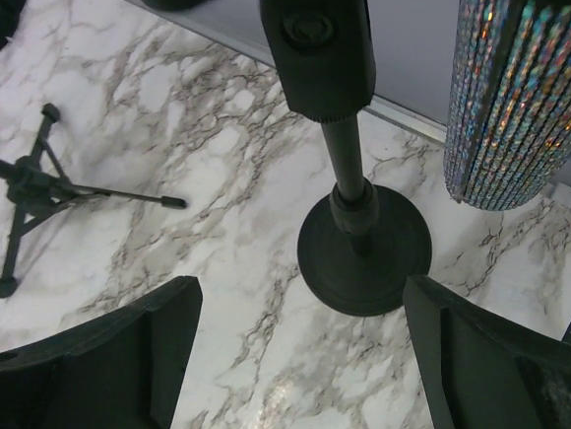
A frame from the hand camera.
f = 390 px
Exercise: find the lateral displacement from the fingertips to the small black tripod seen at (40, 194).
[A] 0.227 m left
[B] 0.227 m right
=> [A] 0.227 m left
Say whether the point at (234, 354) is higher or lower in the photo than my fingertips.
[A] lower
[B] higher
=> [A] lower
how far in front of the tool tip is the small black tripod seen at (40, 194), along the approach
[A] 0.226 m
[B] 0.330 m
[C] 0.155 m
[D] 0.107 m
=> [C] 0.155 m
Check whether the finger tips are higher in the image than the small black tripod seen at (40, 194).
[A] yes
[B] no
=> [B] no
